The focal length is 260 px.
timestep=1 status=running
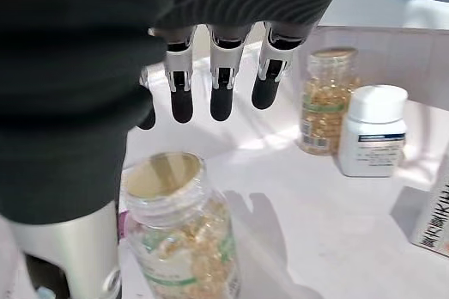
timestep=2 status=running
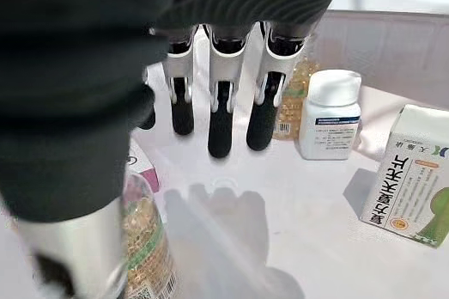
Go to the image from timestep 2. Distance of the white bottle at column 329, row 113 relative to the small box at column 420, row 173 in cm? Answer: About 8.8 cm apart.
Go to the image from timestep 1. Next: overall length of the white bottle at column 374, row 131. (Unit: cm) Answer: Probably 7.5 cm.
